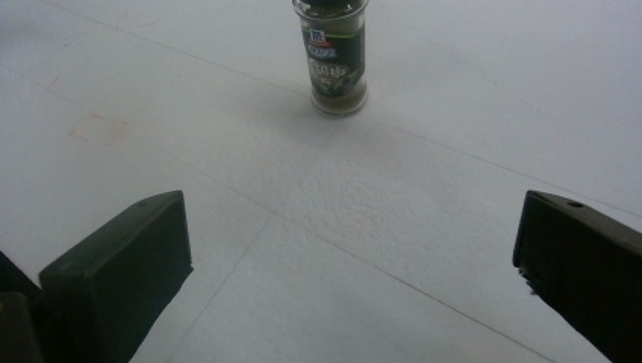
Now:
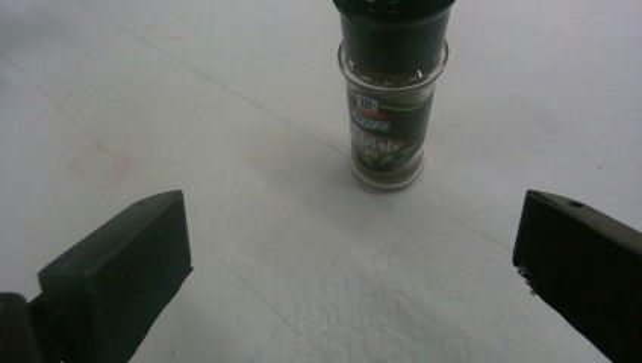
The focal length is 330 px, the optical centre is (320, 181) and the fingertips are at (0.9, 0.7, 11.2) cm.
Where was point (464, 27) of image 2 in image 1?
out of view
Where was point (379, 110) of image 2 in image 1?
[326, 39]
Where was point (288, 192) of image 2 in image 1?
[264, 127]
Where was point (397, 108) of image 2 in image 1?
[339, 35]
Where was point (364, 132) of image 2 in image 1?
[318, 62]
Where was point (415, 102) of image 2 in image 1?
[352, 30]
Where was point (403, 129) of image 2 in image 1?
[346, 55]
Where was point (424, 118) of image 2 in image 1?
[361, 47]
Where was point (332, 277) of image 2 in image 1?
[308, 179]
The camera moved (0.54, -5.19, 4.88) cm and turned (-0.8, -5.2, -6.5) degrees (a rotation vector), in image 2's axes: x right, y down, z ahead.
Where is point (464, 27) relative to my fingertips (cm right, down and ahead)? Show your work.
In image 1: out of view, so can't triangulate
Depth by eye ~ 25.2 cm
Right of the camera = (x - centre x) * depth / focal length = (464 - 320) * 25.2 / 330 = 11.0 cm
Down from the camera = (y - centre y) * depth / focal length = (27 - 181) * 25.2 / 330 = -11.8 cm
Offset = (right, down, depth) - fingertips = (11.0, -11.8, 25.2) - (0.9, 0.7, 11.2) = (10.1, -12.5, 14.0) cm
If I closed now, would that point be between the fingertips? no
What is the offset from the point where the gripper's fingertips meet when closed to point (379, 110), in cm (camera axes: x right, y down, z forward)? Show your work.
In image 1: (326, 39)
Lens distortion: small
Without the rotation = (326, 39) rotated by (0.8, 5.2, 6.5) degrees = (373, 36)
Parallax in y = 36 - 110 = -74 px
Pixels from centre = 36 - 181 = -145 px
Depth = (focal length * move down - pixels from centre * move ahead) / parallax = (330 * (-5.19) - (-145) * 4.88) / (-74) = (-1712.7 - (-707.6)) / (-74) = -1005.1 / (-74) = 13.6 cm
Right of the camera = (x - centre x) * depth / focal length = (379 - 320) * 13.6 / 330 = 2.4 cm
Down from the camera = (y - centre y) * depth / focal length = (110 - 181) * 13.6 / 330 = -2.9 cm
Offset = (right, down, depth) - fingertips = (2.4, -2.9, 13.6) - (0.9, 0.7, 11.2) = (1.5, -3.6, 2.4) cm
If I closed now, would that point be between the fingertips? no
